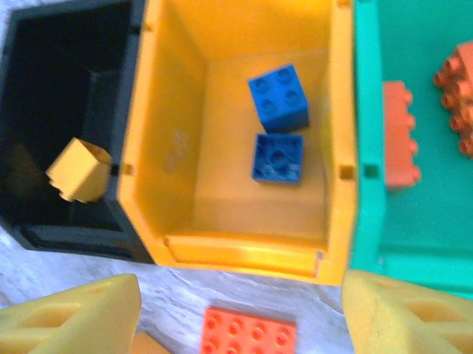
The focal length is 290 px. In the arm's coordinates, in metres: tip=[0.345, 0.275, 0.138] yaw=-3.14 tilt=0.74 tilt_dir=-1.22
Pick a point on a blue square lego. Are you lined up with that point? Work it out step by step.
Blue square lego: pixel (278, 95)
Where the gripper would land if lowered vertically: (281, 269)
Offset right in the picture: about 0.005 m
Offset up in the picture: about 0.106 m
Picture right, in the arm's axes = (cos(yaw), sin(yaw)) = (cos(-3.14), sin(-3.14)) = (-1.000, -0.002)
Picture up, in the arm's axes = (-sin(yaw), cos(yaw)) = (0.002, -1.000)
Move = offset right * picture right + offset up * picture up = 0.005 * (-1.000, -0.002) + 0.106 * (0.002, -1.000) = (-0.005, -0.106) m
Goal = tip + move = (0.345, 0.275) + (-0.005, -0.106) = (0.340, 0.169) m
Distance to move = sqrt((-0.005)^2 + (-0.106)^2) = 0.106 m
Lined up (within 0.02 m)? 0.106 >= 0.02, so no
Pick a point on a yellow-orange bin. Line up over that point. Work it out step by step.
Yellow-orange bin: pixel (196, 208)
Where the gripper would land if lowered vertically: (281, 269)
Offset right in the picture: about -0.069 m
Offset up in the picture: about 0.044 m
Picture right, in the arm's axes = (cos(yaw), sin(yaw)) = (cos(-3.14), sin(-3.14)) = (-1.000, -0.002)
Picture up, in the arm's axes = (-sin(yaw), cos(yaw)) = (0.002, -1.000)
Move = offset right * picture right + offset up * picture up = -0.069 * (-1.000, -0.002) + 0.044 * (0.002, -1.000) = (0.069, -0.044) m
Goal = tip + move = (0.345, 0.275) + (0.069, -0.044) = (0.414, 0.231) m
Distance to move = sqrt(0.069^2 + (-0.044)^2) = 0.082 m
Lined up before moving (within 0.02 m)? 0.082 >= 0.02, so no
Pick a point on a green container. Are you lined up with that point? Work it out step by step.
Green container: pixel (414, 234)
Where the gripper would land if lowered vertically: (281, 269)
Offset right in the picture: about 0.080 m
Offset up in the picture: about 0.019 m
Picture right, in the arm's axes = (cos(yaw), sin(yaw)) = (cos(-3.14), sin(-3.14)) = (-1.000, -0.002)
Picture up, in the arm's axes = (-sin(yaw), cos(yaw)) = (0.002, -1.000)
Move = offset right * picture right + offset up * picture up = 0.080 * (-1.000, -0.002) + 0.019 * (0.002, -1.000) = (-0.080, -0.019) m
Goal = tip + move = (0.345, 0.275) + (-0.080, -0.019) = (0.265, 0.256) m
Distance to move = sqrt((-0.080)^2 + (-0.019)^2) = 0.082 m
Lined up (within 0.02 m)? 0.082 >= 0.02, so no
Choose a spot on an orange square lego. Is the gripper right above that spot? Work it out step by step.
Orange square lego: pixel (230, 332)
Where the gripper would land if lowered vertically: (281, 269)
Offset right in the picture: about -0.041 m
Offset up in the picture: about -0.043 m
Picture right, in the arm's axes = (cos(yaw), sin(yaw)) = (cos(-3.14), sin(-3.14)) = (-1.000, -0.002)
Picture up, in the arm's axes = (-sin(yaw), cos(yaw)) = (0.002, -1.000)
Move = offset right * picture right + offset up * picture up = -0.041 * (-1.000, -0.002) + (-0.043) * (0.002, -1.000) = (0.041, 0.043) m
Goal = tip + move = (0.345, 0.275) + (0.041, 0.043) = (0.386, 0.318) m
Distance to move = sqrt(0.041^2 + 0.043^2) = 0.059 m
Lined up (within 0.02 m)? 0.059 >= 0.02, so no
